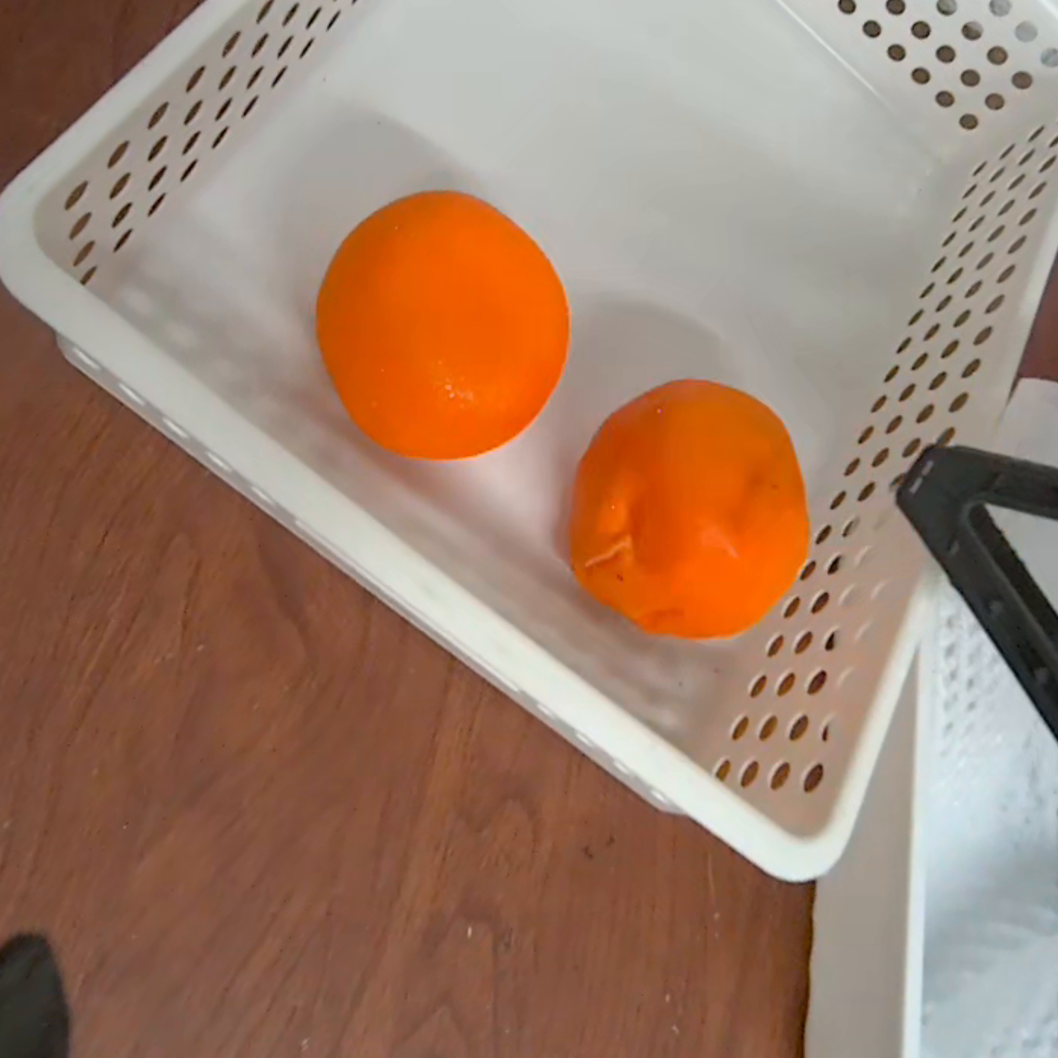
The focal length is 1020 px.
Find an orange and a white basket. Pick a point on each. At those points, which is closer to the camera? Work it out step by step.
Orange: at (441, 303), depth: about 29.7 cm
White basket: at (573, 14), depth: about 41.9 cm
Comparison: 29.7 < 41.9
Answer: orange
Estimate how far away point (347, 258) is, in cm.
30.5
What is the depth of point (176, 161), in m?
0.30
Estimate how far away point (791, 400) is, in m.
0.41
